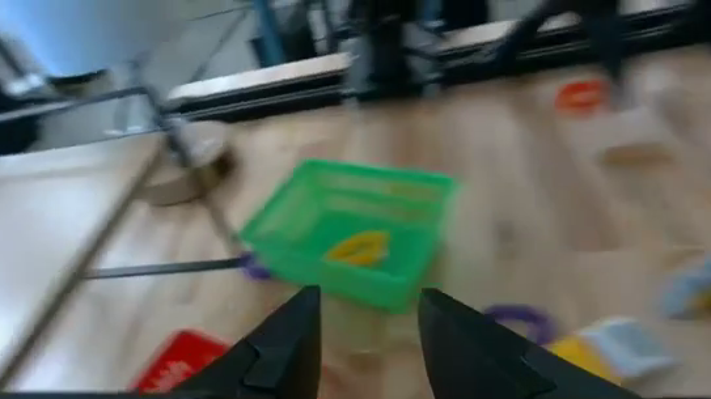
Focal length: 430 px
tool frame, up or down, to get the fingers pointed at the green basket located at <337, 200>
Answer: Move the gripper down.
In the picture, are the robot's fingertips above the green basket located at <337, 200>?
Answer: No.
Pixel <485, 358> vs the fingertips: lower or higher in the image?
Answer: In the image, pixel <485, 358> appears lower than the fingertips.
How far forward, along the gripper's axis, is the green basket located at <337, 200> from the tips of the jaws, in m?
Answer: Still 0.302 m.
